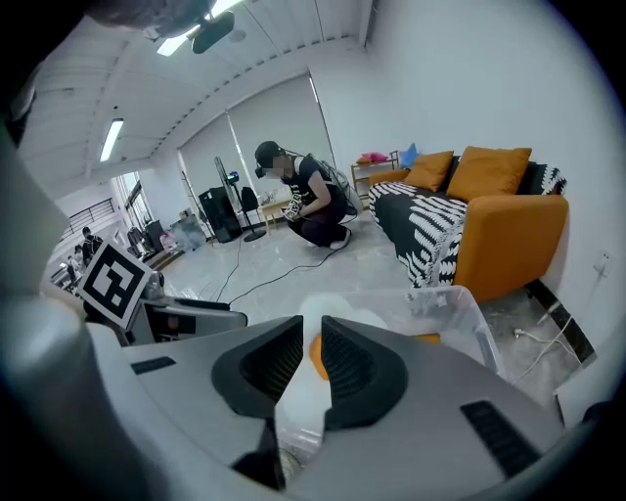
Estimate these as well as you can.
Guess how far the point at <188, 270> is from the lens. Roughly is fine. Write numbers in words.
Six feet

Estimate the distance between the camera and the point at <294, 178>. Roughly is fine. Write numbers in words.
Three feet

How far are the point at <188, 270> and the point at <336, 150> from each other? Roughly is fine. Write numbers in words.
Ten feet

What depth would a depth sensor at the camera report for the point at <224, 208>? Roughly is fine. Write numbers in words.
Eight feet

